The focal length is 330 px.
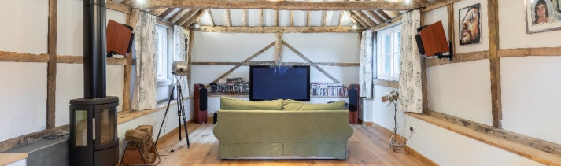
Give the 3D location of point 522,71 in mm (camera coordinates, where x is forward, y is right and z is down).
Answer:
(3078, 2230, -109)

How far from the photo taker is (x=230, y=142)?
4258mm

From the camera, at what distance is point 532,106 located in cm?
298

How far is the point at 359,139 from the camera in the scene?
18.9 feet

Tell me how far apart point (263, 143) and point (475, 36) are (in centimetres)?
279

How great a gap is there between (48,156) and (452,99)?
4.40 metres

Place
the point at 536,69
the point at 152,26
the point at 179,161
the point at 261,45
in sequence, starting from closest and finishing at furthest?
the point at 536,69 < the point at 179,161 < the point at 152,26 < the point at 261,45

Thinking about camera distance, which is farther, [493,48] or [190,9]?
[190,9]

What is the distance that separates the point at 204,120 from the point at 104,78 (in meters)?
4.26

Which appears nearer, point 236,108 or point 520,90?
point 520,90

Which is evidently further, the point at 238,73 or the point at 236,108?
the point at 238,73

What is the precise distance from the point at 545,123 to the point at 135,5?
5.06 m

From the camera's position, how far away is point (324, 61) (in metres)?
8.10

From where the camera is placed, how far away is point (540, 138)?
9.54 feet

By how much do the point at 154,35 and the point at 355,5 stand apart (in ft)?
10.5

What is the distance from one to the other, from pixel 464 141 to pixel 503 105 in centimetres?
51

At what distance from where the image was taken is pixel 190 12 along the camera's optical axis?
693 centimetres

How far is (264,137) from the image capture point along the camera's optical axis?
13.9 feet

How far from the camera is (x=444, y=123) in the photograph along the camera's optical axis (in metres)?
3.97

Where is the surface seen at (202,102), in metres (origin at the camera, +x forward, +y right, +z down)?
(7.34, -1.72, 0.43)

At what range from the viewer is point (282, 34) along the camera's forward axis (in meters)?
8.03

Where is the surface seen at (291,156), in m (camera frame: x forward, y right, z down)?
(4.37, 0.15, 0.96)

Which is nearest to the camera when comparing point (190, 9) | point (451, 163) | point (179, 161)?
point (451, 163)
